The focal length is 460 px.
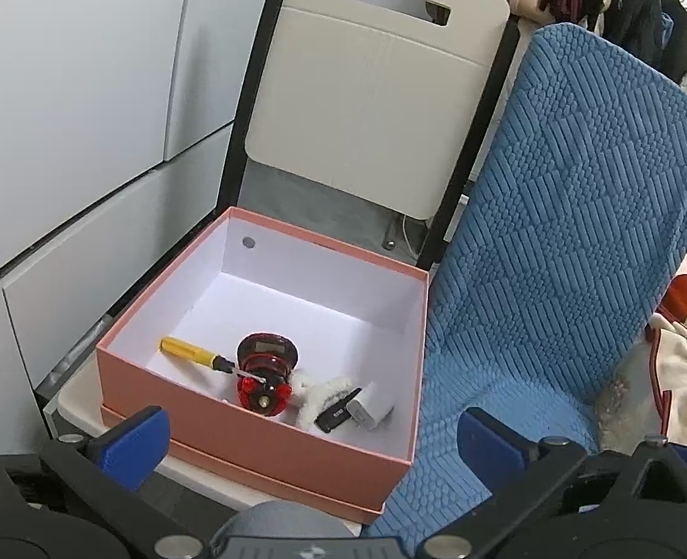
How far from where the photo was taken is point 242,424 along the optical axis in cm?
36.4

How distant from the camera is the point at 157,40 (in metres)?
0.51

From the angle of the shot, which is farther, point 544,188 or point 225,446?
point 544,188

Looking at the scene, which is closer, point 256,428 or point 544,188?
point 256,428

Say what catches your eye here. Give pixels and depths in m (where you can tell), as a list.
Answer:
- white fluffy clip (325,399): 0.526 m
- yellow-handled screwdriver (194,353): 0.511 m
- pink box (255,436): 0.368 m
- clothes rack (682,33)
- white block (371,408): 0.536 m
- blue quilted chair (560,265): 0.625 m

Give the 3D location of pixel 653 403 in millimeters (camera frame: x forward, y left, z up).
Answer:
(573, -478, -174)

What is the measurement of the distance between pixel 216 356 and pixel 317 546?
1.518ft

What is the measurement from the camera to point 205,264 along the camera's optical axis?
2.005 feet

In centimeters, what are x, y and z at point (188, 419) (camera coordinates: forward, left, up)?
(37.6, 13.5, -12.1)

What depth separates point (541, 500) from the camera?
0.235 ft

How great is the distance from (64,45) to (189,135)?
363 millimetres

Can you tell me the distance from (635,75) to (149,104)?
2.176ft

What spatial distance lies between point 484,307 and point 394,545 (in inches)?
25.35

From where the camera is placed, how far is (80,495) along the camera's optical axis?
0.222ft

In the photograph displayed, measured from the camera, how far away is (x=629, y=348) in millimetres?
659

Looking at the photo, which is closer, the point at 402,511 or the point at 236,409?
the point at 236,409

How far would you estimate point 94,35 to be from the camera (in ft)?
1.29

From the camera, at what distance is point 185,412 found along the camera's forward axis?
37.3cm
